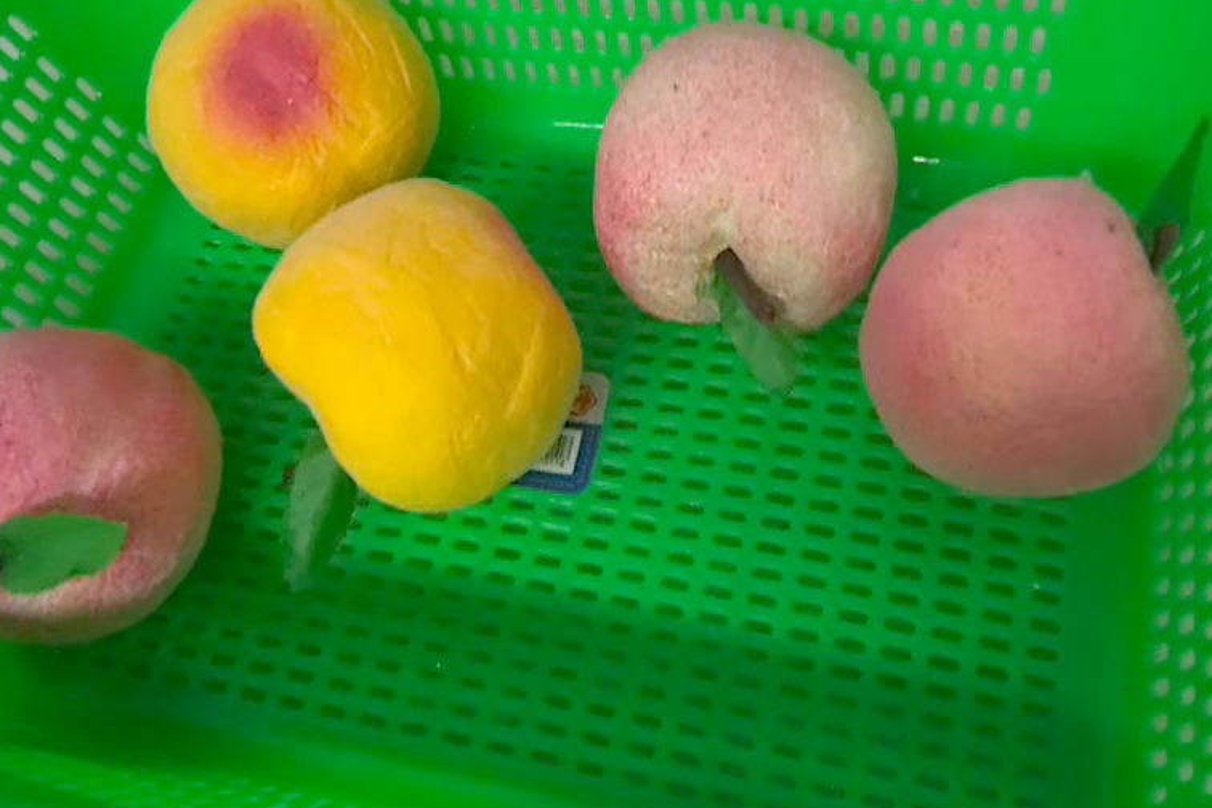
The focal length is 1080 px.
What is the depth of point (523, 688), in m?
0.282
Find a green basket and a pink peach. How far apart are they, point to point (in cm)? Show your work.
Green basket: pixel (741, 784), depth ≈ 26.6 cm
Pink peach: pixel (751, 137), depth ≈ 26.1 cm
Offset across the image ≈ 14.7 cm
Depth offset = 26.6 − 26.1 = 0.5 cm
Distance = √(offset across the image² + depth offset²) = √(14.7² + 0.5²) = 14.7 cm
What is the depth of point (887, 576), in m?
0.282
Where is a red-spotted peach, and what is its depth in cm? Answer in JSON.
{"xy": [45, 464], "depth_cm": 25.0}
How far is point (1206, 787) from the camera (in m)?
0.215
